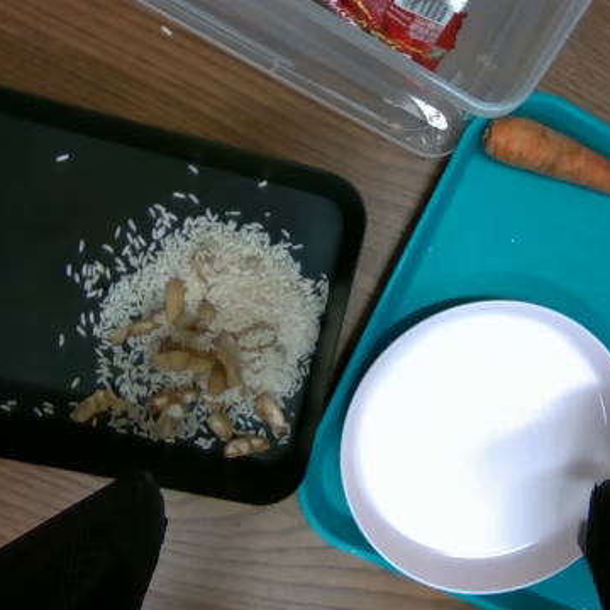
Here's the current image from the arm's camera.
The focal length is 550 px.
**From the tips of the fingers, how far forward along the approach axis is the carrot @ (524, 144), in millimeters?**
about 246 mm

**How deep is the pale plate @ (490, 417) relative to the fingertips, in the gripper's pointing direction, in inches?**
about 8.3 in

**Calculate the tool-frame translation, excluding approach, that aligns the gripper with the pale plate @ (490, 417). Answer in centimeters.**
7.2 cm to the right; 14.4 cm down

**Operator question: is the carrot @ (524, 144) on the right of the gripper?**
yes

